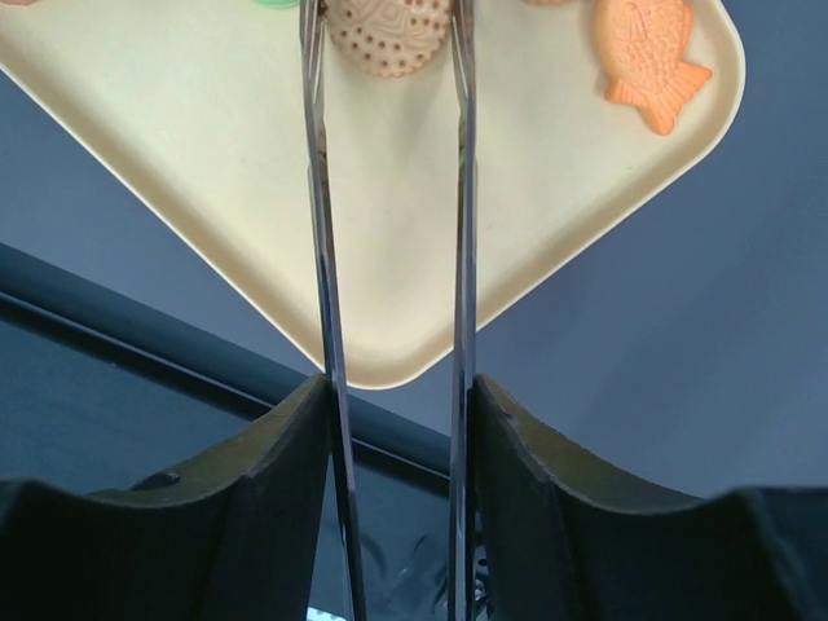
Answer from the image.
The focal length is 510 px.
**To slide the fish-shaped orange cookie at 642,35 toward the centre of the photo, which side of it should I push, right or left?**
right

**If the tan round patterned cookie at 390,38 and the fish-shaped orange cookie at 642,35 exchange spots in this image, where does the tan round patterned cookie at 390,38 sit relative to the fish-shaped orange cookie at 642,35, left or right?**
right

